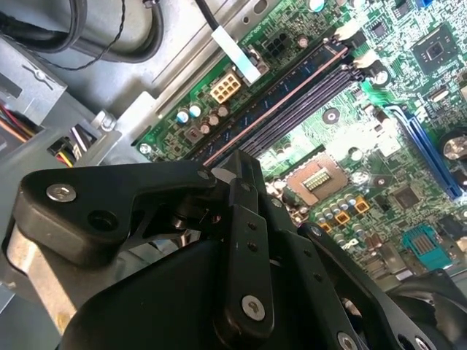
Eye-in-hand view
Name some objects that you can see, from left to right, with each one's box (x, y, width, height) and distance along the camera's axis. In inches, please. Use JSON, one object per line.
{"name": "thick black cable", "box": [0, 3, 164, 60], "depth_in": 6.4}
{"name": "thick black cable", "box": [0, 0, 88, 53], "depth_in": 6.6}
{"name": "green circuit board", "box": [136, 0, 331, 273], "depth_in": 7.1}
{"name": "black RAM module", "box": [185, 41, 164, 125], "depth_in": 6.4}

